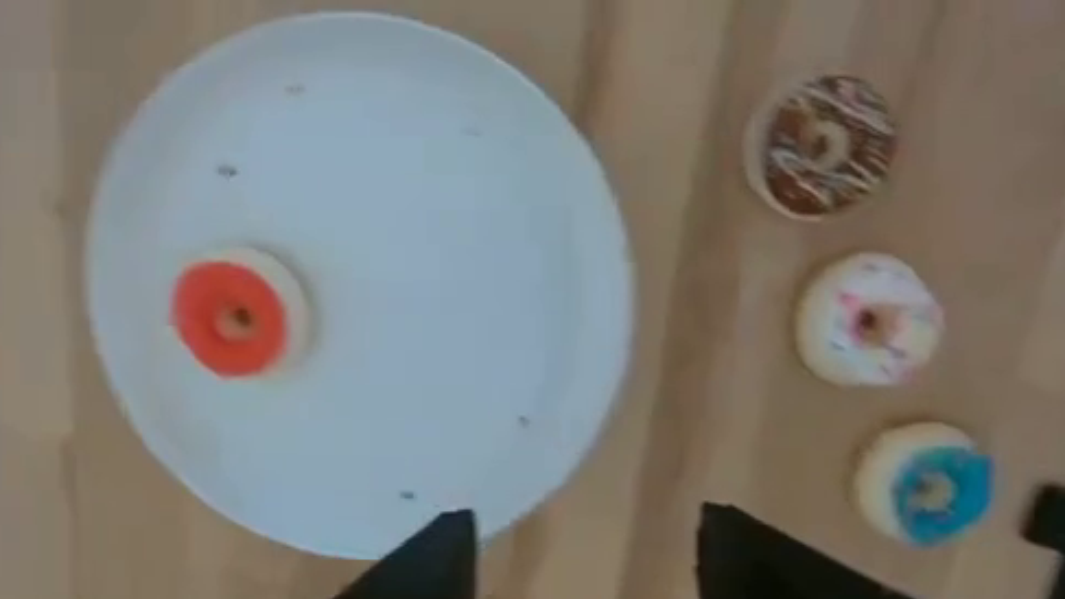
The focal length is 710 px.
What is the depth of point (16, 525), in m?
0.300
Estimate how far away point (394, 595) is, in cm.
7.5
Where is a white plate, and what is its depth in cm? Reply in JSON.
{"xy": [425, 132], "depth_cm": 25.2}
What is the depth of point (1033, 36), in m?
0.243
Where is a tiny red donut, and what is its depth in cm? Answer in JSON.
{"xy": [241, 318], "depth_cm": 25.9}
